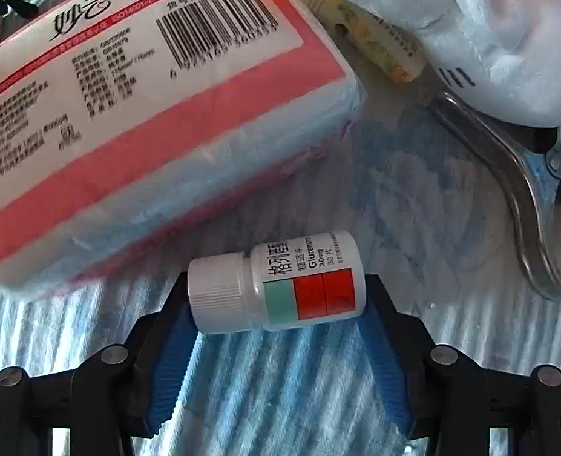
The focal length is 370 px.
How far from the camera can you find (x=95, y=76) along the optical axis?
0.295ft

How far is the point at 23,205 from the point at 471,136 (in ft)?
0.524

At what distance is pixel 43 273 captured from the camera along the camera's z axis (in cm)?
9.0

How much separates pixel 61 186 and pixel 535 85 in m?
0.147

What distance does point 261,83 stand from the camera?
9.3cm

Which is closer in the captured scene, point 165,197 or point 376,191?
point 165,197

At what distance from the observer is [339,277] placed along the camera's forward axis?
0.102m

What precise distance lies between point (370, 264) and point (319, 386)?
4.7 cm

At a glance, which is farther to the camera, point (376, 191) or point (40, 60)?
point (376, 191)

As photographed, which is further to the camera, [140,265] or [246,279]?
[140,265]

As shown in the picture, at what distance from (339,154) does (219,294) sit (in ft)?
0.229

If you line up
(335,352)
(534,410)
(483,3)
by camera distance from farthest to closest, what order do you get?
(335,352), (483,3), (534,410)

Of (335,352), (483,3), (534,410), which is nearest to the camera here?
(534,410)

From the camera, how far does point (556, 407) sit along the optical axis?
58 mm

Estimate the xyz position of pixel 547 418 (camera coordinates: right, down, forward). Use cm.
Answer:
(5.4, 4.2, 5.6)

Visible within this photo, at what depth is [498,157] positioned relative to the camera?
130mm

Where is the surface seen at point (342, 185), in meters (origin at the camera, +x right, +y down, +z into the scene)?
(0.023, -0.016, 0.137)

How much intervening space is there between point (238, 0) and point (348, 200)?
7.9cm

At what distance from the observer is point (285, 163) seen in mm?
114

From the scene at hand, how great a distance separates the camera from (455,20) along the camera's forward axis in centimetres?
9.2

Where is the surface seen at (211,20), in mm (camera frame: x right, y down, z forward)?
(-20, -58, 94)

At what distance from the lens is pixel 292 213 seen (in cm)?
13.5

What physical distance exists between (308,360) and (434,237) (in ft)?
0.209
